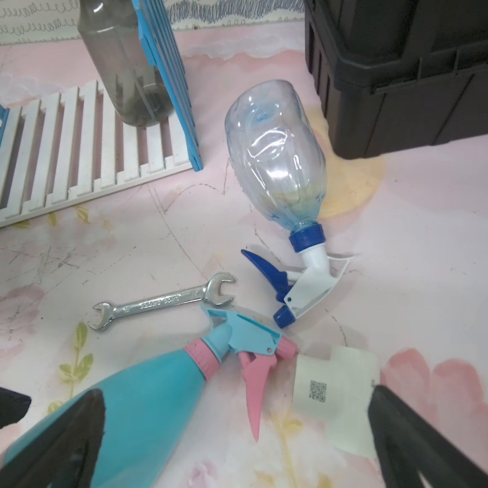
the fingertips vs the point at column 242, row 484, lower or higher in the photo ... higher
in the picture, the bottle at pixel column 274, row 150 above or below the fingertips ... above
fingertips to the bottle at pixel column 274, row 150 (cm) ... right: 3, up: 5, forward: 18
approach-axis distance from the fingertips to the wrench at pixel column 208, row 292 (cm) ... 16
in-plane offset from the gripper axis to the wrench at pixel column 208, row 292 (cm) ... left: 3, down: 7
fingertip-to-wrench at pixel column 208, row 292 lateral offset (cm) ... left: 3
